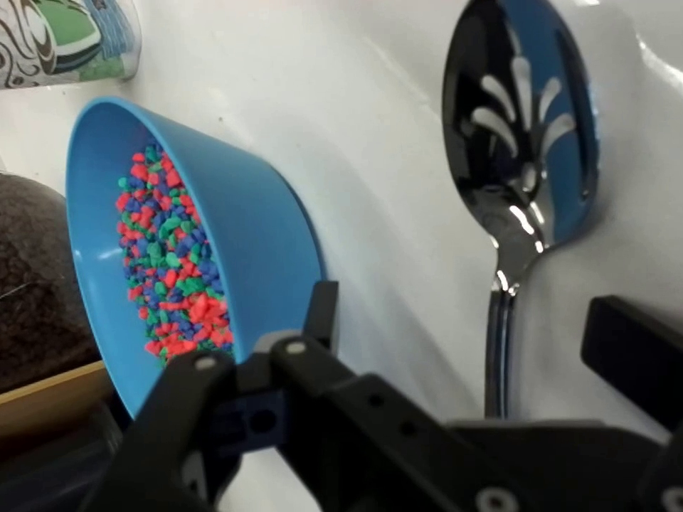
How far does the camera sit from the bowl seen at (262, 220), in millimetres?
208 mm
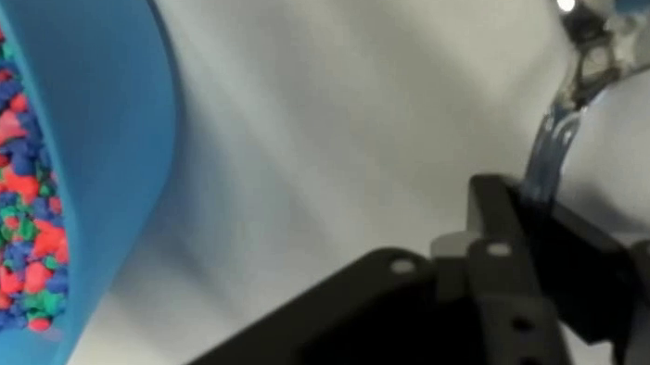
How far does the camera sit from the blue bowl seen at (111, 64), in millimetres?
165 mm
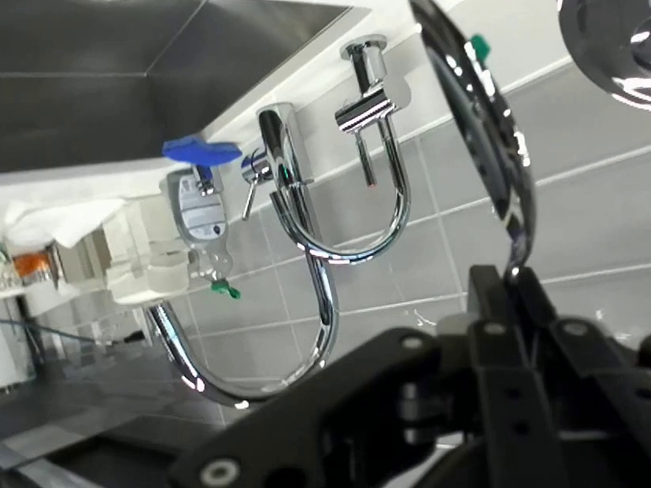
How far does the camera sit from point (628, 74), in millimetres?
299 mm
